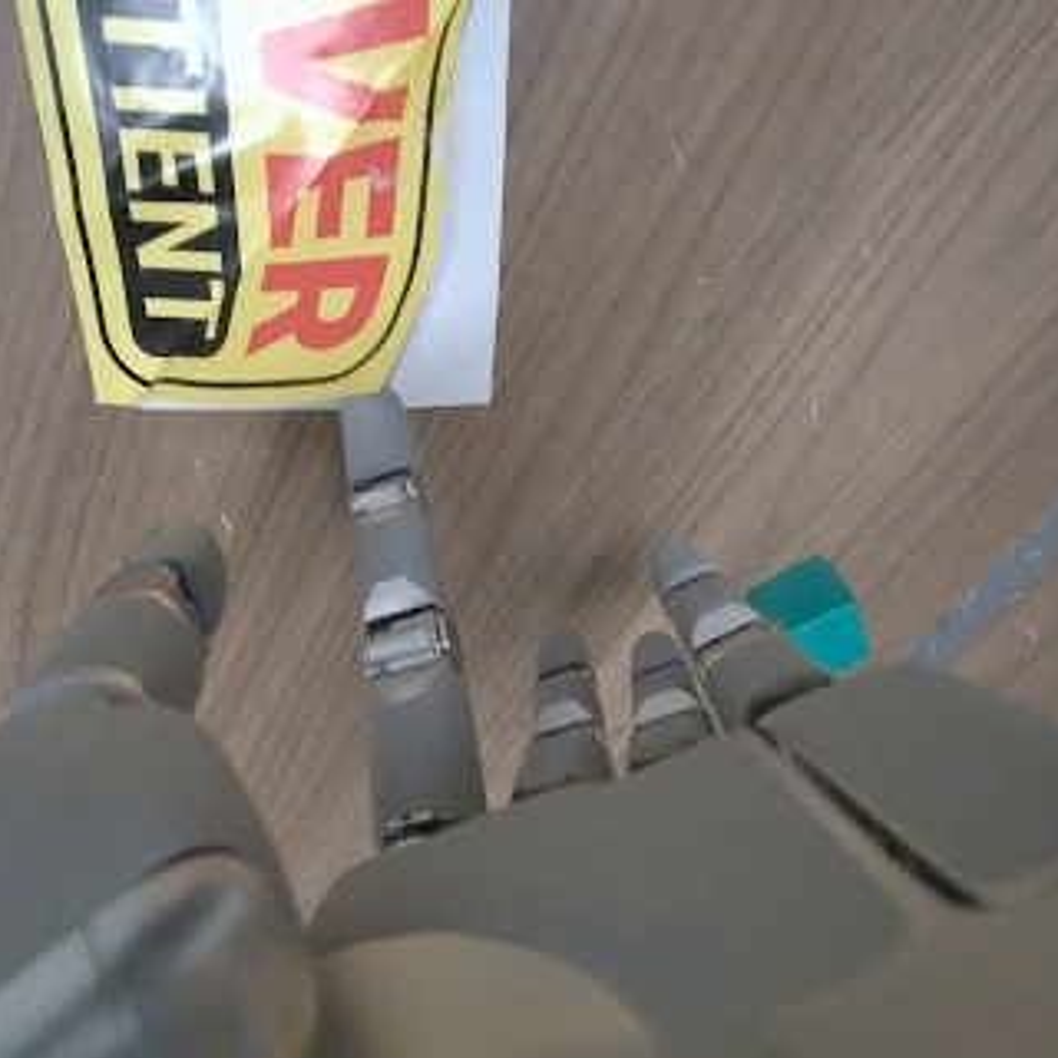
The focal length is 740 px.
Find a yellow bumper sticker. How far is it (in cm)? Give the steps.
Pixel: (243, 114)
Edges: (57, 203), (438, 203)
Size in the image = 438 - 57 = 381 px
Real size ~ 9.3 cm
Depth = focal length * real size / size in the image = 740 * 9.3 / 381 = 18.1 cm
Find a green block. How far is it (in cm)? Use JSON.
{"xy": [808, 600], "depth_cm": 23.6}
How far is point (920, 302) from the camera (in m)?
0.207
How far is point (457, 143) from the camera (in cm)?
17.8
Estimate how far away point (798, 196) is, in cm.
19.1
